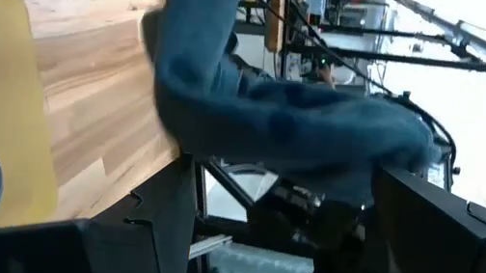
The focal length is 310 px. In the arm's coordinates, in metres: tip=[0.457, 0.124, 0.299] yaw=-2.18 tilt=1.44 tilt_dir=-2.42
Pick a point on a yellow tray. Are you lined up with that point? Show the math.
Yellow tray: at (6, 90)
Where the gripper would land if lowered straight down: (306, 176)
Gap right in the image ~ 0.110 m, ignoring height (the point only appears left of the landing spot because of the viewpoint)
Gap up in the image ~ -0.040 m, ignoring height (the point only appears above the landing spot because of the viewpoint)
Image right, in the arm's axes = (cos(yaw), sin(yaw)) = (cos(-2.18), sin(-2.18)) = (-0.572, -0.820)
Image up, in the arm's axes = (-sin(yaw), cos(yaw)) = (0.820, -0.572)
Move = gap right * image right + gap up * image up = 0.110 * (-0.572, -0.820) + (-0.040) * (0.820, -0.572) = (-0.096, -0.067) m
Target = tip + move = (0.457, 0.124) + (-0.096, -0.067) = (0.361, 0.057) m
Length of the move = sqrt((-0.096)**2 + (-0.067)**2) = 0.117 m
Lined up (within 0.02 m)? 0.117 >= 0.02, so no
